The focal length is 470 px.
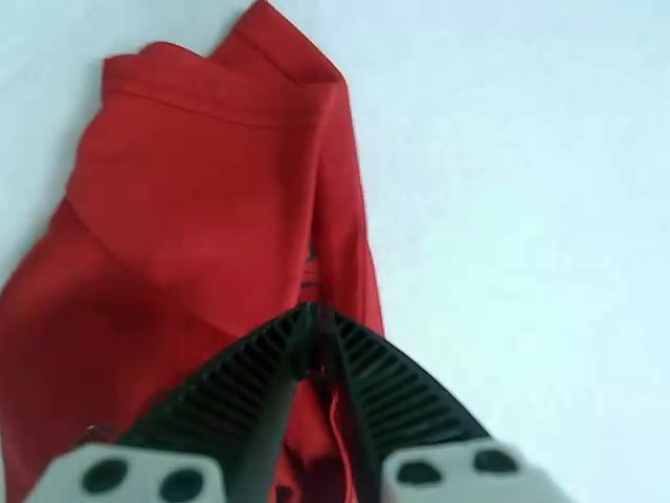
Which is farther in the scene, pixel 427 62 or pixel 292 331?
pixel 427 62

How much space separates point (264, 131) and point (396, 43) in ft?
0.25

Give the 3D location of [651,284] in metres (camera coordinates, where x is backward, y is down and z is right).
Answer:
(-0.230, 0.016, 0.149)

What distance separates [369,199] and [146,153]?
9.4 cm

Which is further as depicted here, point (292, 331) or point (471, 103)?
point (471, 103)

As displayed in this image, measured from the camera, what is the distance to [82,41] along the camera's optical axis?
0.637 ft

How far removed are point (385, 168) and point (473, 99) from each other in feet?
0.18

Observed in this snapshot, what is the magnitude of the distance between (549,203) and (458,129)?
0.06m

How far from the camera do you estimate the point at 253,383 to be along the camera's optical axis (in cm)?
9.9

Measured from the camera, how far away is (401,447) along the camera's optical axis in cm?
8.2

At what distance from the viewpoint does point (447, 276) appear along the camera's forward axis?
0.21 metres

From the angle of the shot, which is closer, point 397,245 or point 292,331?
point 292,331

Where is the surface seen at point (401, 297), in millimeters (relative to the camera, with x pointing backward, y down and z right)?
(-212, 20, 25)

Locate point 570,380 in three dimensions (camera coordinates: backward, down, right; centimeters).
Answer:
(-22.2, 6.0, 10.5)

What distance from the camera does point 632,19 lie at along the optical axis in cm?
23.4

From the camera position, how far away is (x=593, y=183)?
228 millimetres

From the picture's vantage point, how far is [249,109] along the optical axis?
0.20 meters

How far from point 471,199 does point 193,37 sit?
0.14m

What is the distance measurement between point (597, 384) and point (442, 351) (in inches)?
3.06

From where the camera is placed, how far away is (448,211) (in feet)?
0.71

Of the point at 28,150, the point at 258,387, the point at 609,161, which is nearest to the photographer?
the point at 258,387

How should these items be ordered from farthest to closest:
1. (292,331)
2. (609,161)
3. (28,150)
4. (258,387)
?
1. (609,161)
2. (28,150)
3. (292,331)
4. (258,387)

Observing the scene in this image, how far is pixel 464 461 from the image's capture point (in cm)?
7.5
